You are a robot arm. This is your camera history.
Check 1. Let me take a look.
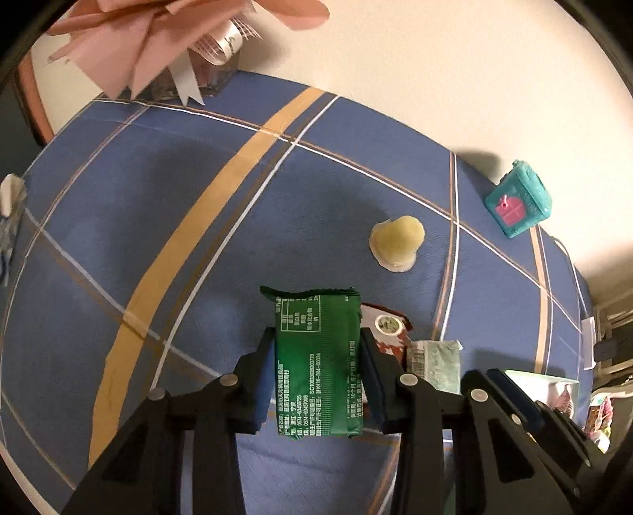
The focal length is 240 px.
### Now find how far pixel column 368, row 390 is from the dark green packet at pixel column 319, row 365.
Straight line: 1.1 inches.

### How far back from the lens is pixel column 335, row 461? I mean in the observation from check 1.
Estimated at 5.4 inches.

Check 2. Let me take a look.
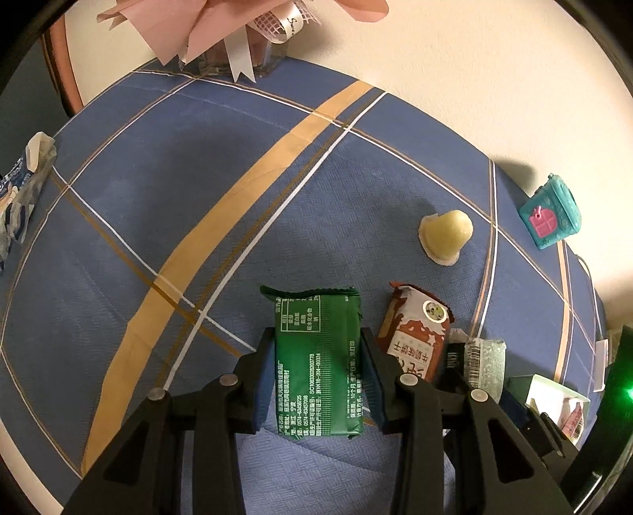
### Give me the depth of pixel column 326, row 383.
It's 4.0 inches away.

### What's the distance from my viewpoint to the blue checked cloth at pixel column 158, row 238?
Around 6.0 inches.

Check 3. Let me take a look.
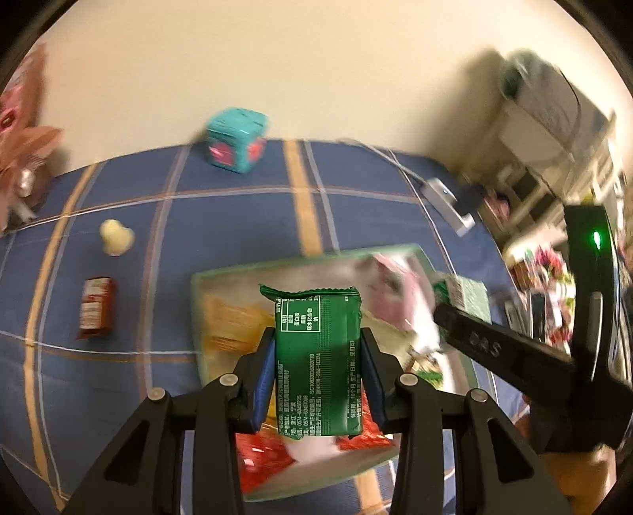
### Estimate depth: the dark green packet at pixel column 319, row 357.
It's 4.1 inches away.

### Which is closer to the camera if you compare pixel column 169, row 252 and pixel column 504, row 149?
Going with pixel column 169, row 252.

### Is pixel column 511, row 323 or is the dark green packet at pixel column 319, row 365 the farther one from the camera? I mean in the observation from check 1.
Pixel column 511, row 323 sits farther back.

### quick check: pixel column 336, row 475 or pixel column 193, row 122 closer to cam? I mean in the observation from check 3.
The closer one is pixel column 336, row 475.

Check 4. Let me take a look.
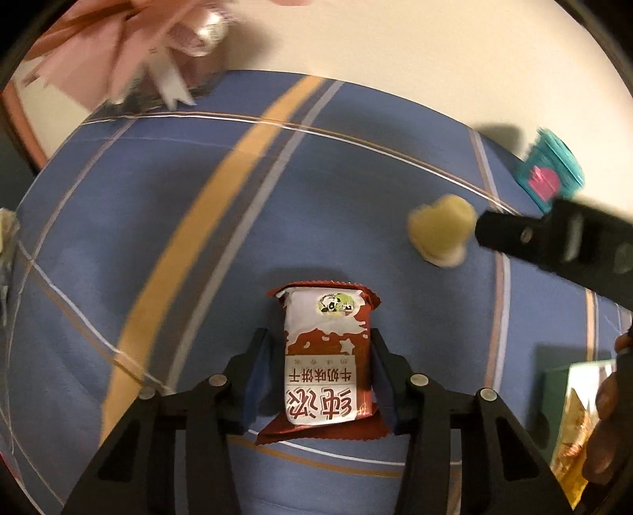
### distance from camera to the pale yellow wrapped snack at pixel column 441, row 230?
5.5 inches or so.

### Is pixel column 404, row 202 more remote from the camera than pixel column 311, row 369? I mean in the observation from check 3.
Yes

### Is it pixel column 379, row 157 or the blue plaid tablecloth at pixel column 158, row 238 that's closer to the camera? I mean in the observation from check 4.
The blue plaid tablecloth at pixel column 158, row 238 is closer.

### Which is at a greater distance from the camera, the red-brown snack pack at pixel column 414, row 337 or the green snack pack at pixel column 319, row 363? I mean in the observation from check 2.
The red-brown snack pack is more distant.

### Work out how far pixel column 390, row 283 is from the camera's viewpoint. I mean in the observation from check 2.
Somewhere near 6.9 inches.

